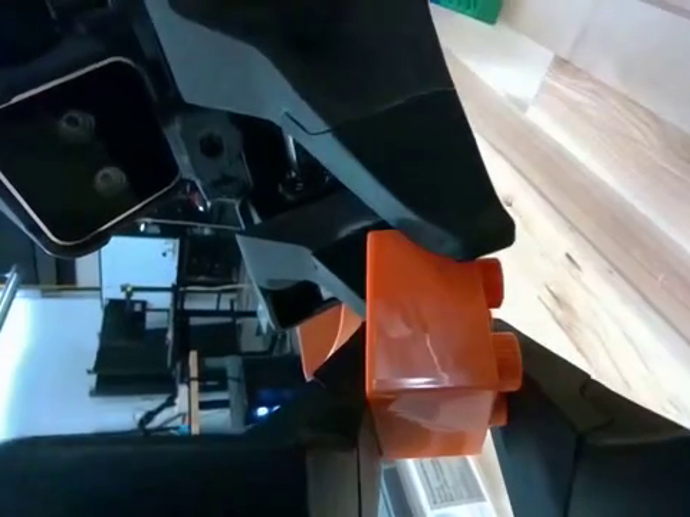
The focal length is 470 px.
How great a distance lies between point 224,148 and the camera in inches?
5.59

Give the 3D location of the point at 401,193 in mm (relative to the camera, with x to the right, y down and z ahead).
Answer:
(10, -11, 79)

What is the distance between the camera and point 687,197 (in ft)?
0.703

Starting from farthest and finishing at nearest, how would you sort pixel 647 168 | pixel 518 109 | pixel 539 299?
1. pixel 518 109
2. pixel 539 299
3. pixel 647 168

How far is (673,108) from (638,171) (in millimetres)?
35

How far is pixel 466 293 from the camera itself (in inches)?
3.13

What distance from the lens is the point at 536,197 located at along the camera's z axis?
1.042 ft

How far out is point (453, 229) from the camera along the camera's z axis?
76 mm

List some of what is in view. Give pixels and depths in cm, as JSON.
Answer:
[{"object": "small orange studded plastic brick", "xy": [430, 333], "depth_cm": 7.7}]

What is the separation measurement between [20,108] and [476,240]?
0.113m

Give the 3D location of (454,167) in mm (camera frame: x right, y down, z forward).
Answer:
(19, -16, 81)

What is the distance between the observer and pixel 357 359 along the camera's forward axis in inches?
3.25

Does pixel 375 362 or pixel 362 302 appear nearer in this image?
pixel 375 362

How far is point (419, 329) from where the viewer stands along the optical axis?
0.253ft

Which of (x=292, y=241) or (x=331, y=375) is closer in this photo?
(x=331, y=375)

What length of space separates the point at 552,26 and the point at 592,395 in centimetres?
32.8

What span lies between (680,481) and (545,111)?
32.3 cm

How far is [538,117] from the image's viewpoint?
0.322m
